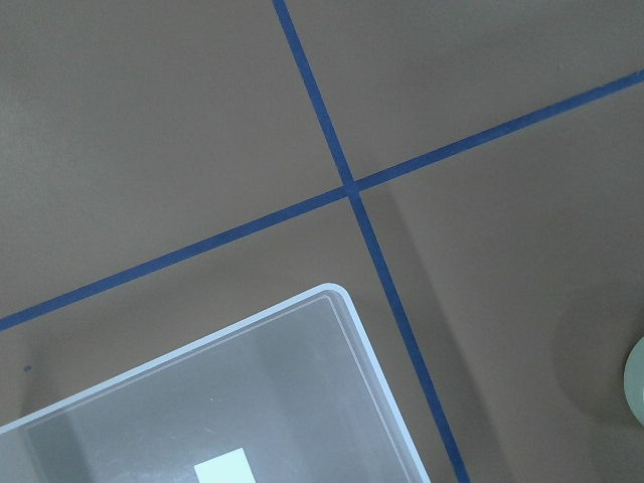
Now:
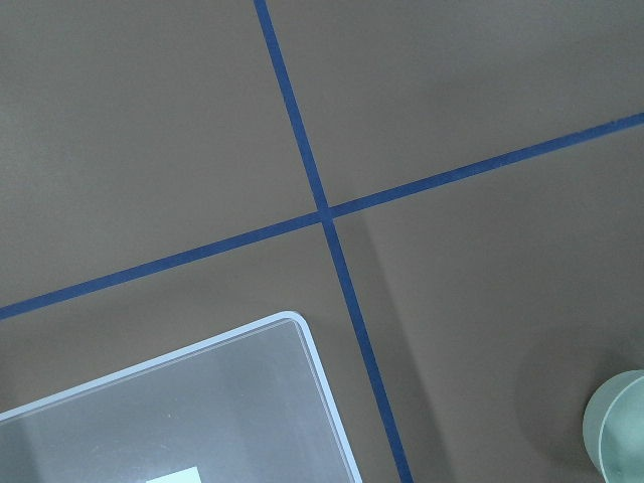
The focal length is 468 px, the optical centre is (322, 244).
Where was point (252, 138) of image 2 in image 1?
[271, 116]
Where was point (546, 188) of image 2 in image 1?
[573, 146]
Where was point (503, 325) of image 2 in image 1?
[538, 286]
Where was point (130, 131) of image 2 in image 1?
[149, 118]
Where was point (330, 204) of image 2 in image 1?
[355, 178]
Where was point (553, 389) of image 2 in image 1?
[592, 347]
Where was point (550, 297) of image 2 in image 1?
[583, 255]
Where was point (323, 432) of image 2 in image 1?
[365, 404]
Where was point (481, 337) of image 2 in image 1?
[516, 300]
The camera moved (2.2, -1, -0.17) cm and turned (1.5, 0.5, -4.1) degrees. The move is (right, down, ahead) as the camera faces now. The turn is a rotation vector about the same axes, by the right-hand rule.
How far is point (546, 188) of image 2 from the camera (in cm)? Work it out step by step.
In image 1: (573, 146)
Lens distortion: small
Corrected for the turn = (573, 146) rotated by (-1.5, -0.5, 4.1) degrees = (572, 177)
Shift in x = 572 − 546 = 26 px
Pixels from centre = 572 − 322 = 250 px
Depth = (focal length × move right − pixels from centre × move ahead) ÷ shift = (468 × 2.2 − 250 × (-0.17)) ÷ 26 = (1029.6 − (-42.5)) ÷ 26 = 1072.1 ÷ 26 = 41.2 cm
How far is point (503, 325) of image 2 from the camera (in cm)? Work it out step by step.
In image 1: (538, 286)
Lens distortion: small
Corrected for the turn = (538, 286) rotated by (-1.5, -0.5, 4.1) degrees = (530, 313)
Shift in x = 530 − 503 = 27 px
Pixels from centre = 530 − 322 = 208 px
Depth = (focal length × move right − pixels from centre × move ahead) ÷ shift = (468 × 2.2 − 208 × (-0.17)) ÷ 27 = (1029.6 − (-35.36)) ÷ 27 = 1064.96 ÷ 27 = 39.4 cm
